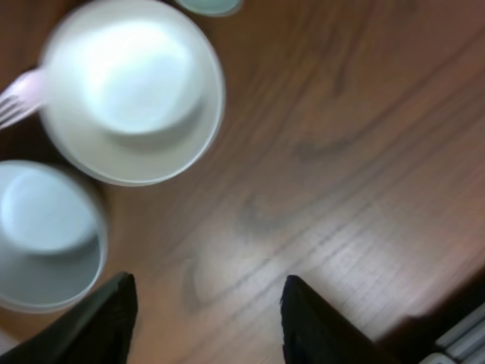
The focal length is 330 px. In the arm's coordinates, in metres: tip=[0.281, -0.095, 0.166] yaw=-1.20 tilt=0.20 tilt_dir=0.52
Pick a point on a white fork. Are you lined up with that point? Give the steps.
White fork: pixel (18, 102)
Going straight down, the gripper lands at: (213, 174)
Offset right in the image: about -0.155 m
Offset up in the image: about 0.057 m
Image right, in the arm's axes = (cos(yaw), sin(yaw)) = (cos(-1.20), sin(-1.20)) = (0.362, -0.932)
Image up, in the arm's axes = (-sin(yaw), cos(yaw)) = (0.932, 0.362)
Move = offset right * image right + offset up * image up = -0.155 * (0.362, -0.932) + 0.057 * (0.932, 0.362) = (-0.003, 0.165) m
Target = tip + move = (0.281, -0.095) + (-0.003, 0.165) = (0.278, 0.070) m
Distance to move = sqrt((-0.003)^2 + 0.165^2) = 0.165 m
Lined up (within 0.02 m)? 0.165 >= 0.02, so no
